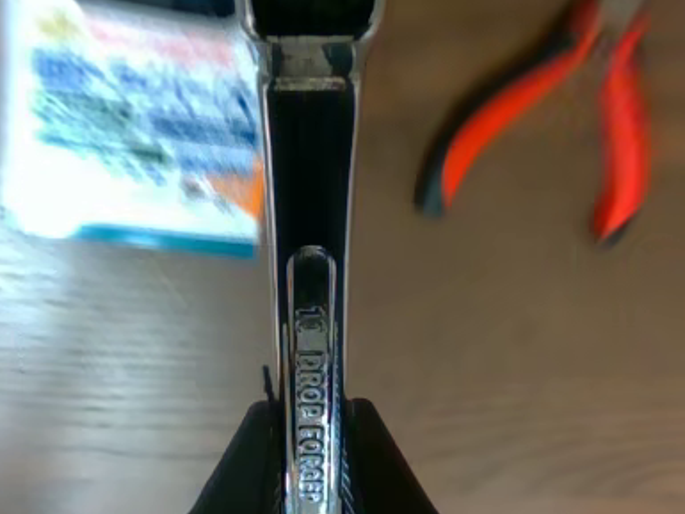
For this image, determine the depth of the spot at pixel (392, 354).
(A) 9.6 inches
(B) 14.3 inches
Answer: (A) 9.6 inches
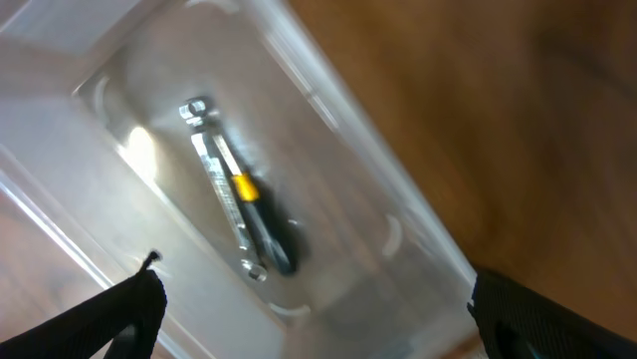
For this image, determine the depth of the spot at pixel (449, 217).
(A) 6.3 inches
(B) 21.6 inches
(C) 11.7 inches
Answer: (C) 11.7 inches
